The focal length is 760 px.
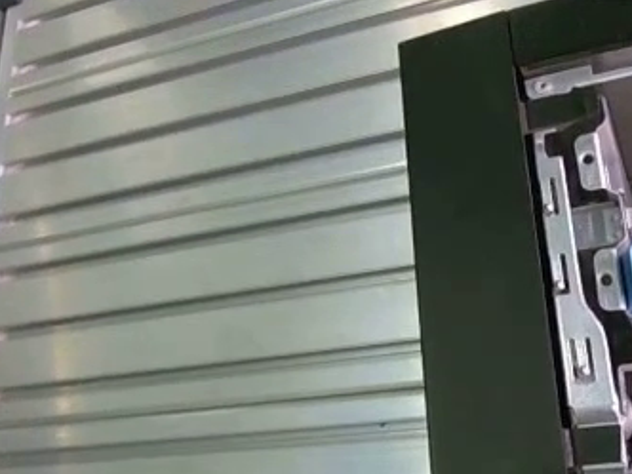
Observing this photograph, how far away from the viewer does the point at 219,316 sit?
45.1 centimetres

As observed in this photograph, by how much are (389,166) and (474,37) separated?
0.685 feet

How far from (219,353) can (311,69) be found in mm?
179

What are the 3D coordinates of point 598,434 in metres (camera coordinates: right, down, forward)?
(0.071, 0.050, 0.182)

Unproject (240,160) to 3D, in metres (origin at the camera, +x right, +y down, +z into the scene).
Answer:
(-0.045, -0.047, 0.474)

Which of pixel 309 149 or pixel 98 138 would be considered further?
pixel 98 138

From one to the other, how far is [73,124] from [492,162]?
40.7 centimetres

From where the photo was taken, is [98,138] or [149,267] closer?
[149,267]

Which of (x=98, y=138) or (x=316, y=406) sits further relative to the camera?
(x=98, y=138)

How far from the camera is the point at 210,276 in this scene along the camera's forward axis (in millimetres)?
462

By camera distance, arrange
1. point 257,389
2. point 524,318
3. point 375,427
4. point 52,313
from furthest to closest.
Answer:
1. point 52,313
2. point 257,389
3. point 375,427
4. point 524,318

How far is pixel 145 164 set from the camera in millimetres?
509

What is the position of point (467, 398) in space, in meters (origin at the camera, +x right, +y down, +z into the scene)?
(0.040, 0.042, 0.195)

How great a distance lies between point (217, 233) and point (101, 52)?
0.585 feet

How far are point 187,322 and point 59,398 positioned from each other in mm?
98

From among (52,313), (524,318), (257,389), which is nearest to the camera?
(524,318)

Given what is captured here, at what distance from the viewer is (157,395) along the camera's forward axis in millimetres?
458

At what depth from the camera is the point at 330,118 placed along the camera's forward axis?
17.79 inches

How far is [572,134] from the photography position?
21.1 cm

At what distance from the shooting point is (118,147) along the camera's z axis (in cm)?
52.3

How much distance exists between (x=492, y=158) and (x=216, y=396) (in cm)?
27.6

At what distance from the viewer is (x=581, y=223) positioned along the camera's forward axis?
20.7cm

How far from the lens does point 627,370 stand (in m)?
0.234
